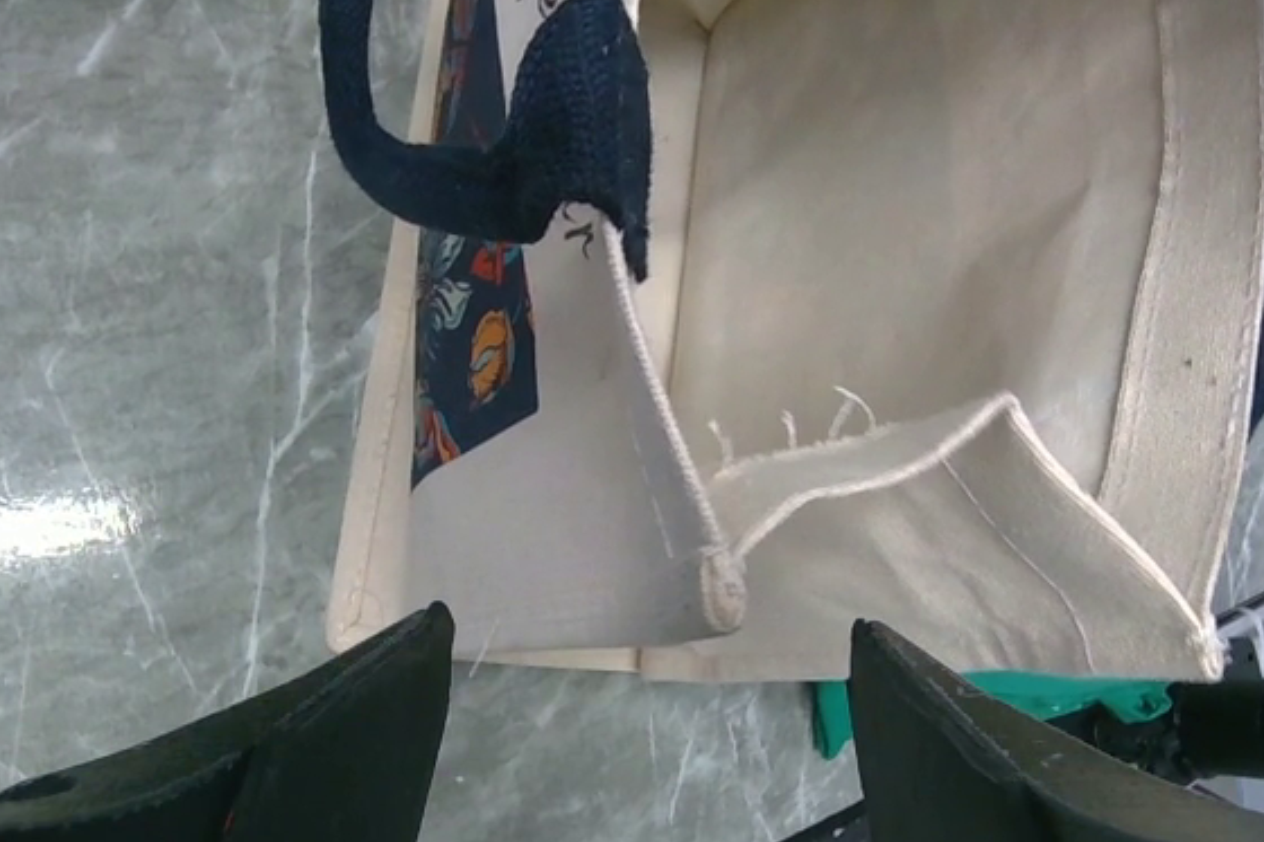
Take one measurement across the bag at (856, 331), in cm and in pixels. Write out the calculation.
True span ~ 29.7 cm
Edges: (380, 331), (1256, 331)
Apparent span = 1256 - 380 = 876 px
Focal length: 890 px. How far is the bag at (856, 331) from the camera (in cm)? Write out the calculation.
Depth = focal length * true span / apparent span = 890 * 29.7 / 876 = 30.2 cm
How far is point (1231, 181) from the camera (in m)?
0.237
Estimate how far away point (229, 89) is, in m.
0.336
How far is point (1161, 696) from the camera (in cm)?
53.9
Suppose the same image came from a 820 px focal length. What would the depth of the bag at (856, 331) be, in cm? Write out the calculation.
Depth = focal length * true span / apparent span = 820 * 29.7 / 876 = 27.8 cm
